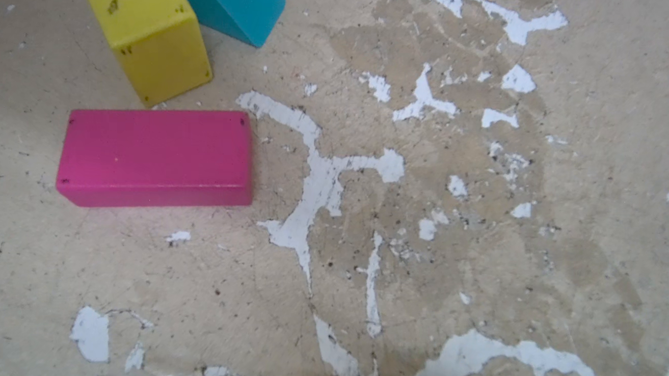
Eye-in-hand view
From the image, estimate how long the pink block at column 137, row 158 really is.
Answer: 6.1 centimeters
Checking: how far is the yellow cube at column 144, row 14 from my camera right now?
Answer: 11.2 centimeters
Along the viewing direction, how far away is the pink block at column 137, row 158?
Answer: 11.3 centimeters
